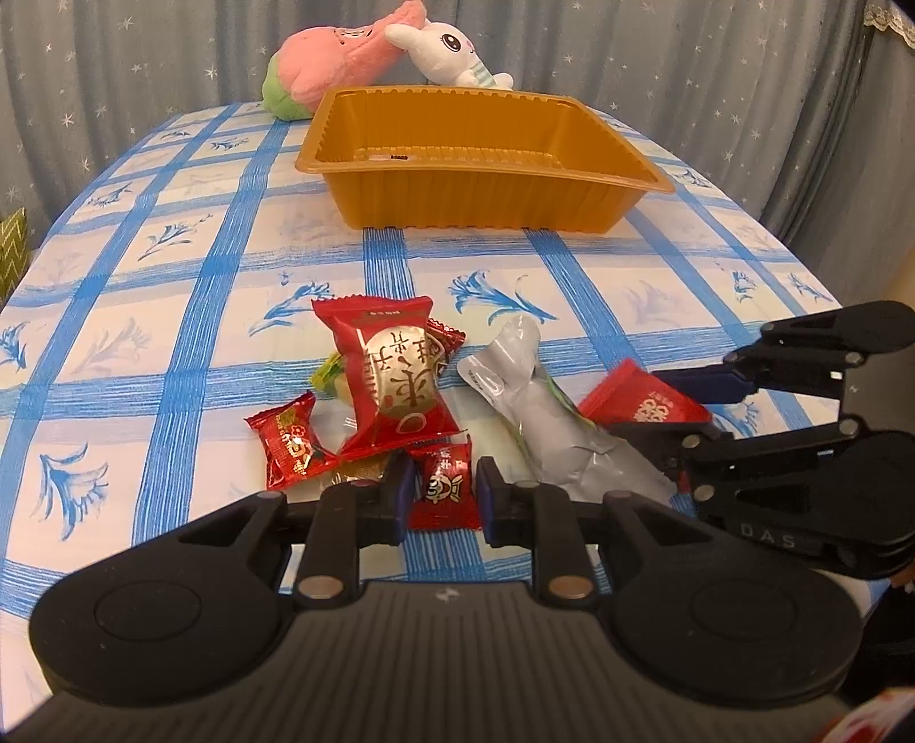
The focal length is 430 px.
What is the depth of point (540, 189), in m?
0.273
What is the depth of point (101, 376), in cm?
18.3
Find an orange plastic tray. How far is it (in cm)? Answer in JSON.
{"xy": [474, 138], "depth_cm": 40.2}
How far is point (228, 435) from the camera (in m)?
0.173
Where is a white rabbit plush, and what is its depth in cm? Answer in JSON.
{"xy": [440, 50], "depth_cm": 42.1}
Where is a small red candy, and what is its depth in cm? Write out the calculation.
Location: (449, 504)
Edges: (435, 444), (445, 528)
Size in the image = sqrt((445 - 435)**2 + (528 - 444)**2) = 85 px
Physical size ~ 3.2 cm
Distance = focal length * physical size / size in the image = 430 * 3.2 / 85 = 16.2 cm
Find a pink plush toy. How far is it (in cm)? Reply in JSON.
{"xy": [322, 58], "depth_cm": 40.6}
